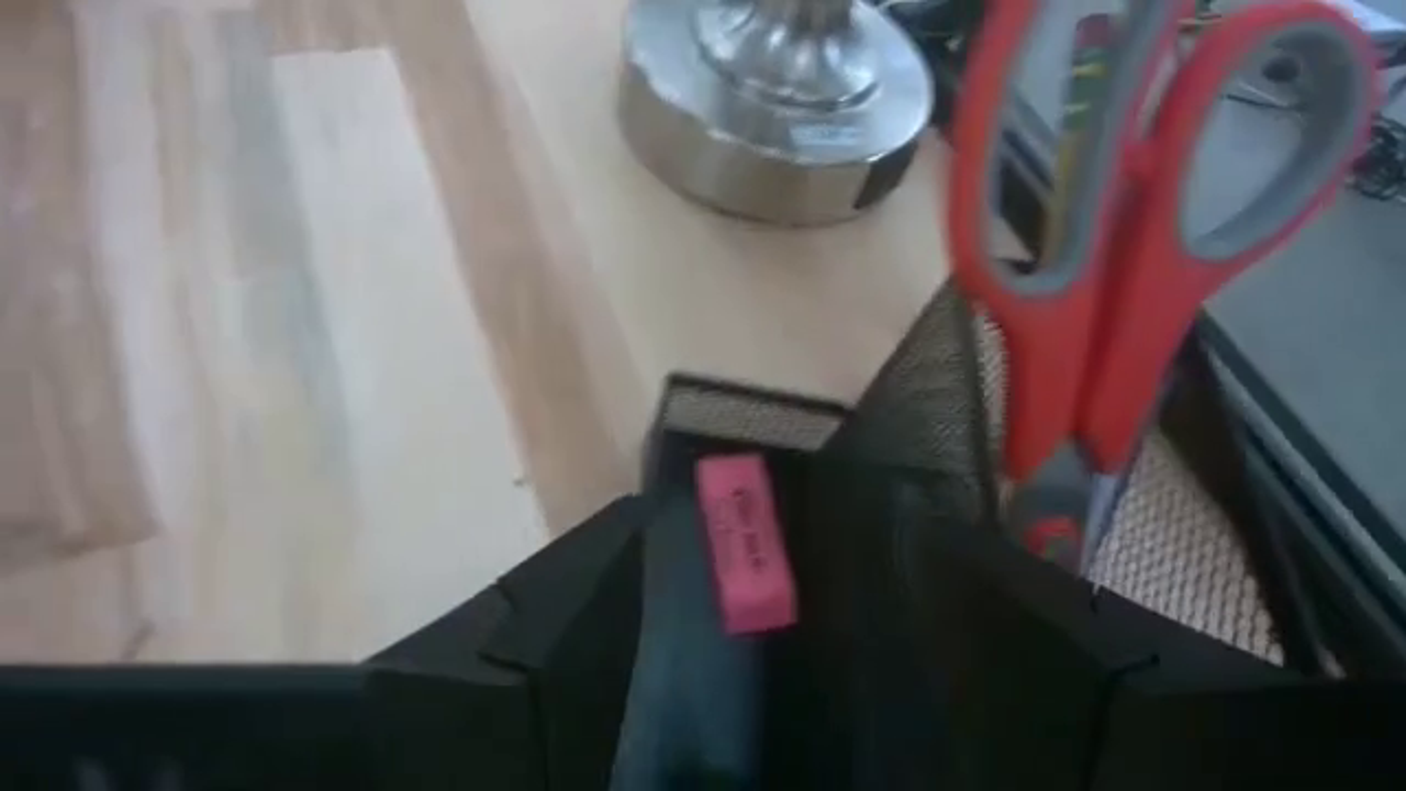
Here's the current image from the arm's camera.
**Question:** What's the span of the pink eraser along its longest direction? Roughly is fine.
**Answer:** 49 millimeters

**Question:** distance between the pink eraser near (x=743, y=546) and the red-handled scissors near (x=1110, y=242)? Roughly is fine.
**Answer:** 114 millimeters

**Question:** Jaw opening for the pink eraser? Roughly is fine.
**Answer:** 20 millimeters

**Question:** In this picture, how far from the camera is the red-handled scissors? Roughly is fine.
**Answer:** 134 millimeters

